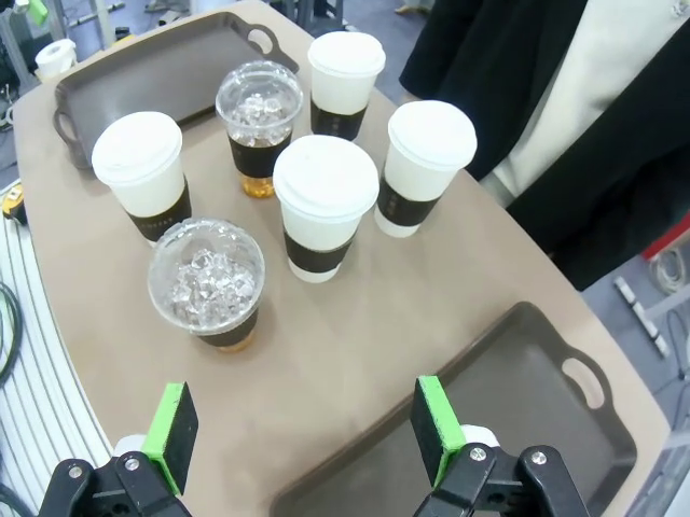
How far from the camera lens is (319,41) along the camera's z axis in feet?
1.340

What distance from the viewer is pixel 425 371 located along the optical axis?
16.60 inches

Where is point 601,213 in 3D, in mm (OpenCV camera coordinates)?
(374, -80, 483)

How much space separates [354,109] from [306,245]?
0.203 m

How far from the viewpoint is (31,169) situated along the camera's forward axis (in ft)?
1.531

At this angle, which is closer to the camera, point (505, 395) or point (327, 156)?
point (327, 156)

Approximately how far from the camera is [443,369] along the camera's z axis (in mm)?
422

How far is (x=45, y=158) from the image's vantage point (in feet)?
1.570

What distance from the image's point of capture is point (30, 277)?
0.535 m

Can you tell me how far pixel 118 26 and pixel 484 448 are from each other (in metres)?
3.135

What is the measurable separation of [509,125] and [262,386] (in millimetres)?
478

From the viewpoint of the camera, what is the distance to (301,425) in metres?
0.378

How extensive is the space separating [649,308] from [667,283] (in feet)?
0.981

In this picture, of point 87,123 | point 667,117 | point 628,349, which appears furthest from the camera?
point 628,349

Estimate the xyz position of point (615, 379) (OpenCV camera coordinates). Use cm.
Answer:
(38.1, 15.7, 44.4)

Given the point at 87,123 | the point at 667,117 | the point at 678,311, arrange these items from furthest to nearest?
the point at 678,311, the point at 87,123, the point at 667,117

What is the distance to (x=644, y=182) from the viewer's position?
0.398 metres

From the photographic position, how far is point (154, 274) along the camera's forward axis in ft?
0.885

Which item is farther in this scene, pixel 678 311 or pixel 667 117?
pixel 678 311

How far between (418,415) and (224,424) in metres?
0.308

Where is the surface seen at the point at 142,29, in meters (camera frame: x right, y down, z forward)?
(-1.373, -1.623, 2.044)

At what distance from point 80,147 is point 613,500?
0.919 m

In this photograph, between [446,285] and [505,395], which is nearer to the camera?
[505,395]
